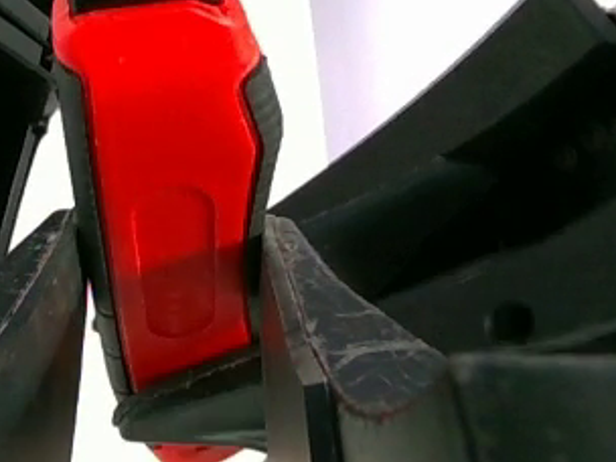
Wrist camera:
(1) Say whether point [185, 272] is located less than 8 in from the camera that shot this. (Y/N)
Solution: Y
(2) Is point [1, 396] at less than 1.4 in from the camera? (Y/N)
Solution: N
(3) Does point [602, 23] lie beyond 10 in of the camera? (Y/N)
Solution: N
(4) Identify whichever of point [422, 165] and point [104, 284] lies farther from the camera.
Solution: My answer is point [422, 165].
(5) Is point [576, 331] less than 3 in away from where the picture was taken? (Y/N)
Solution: N
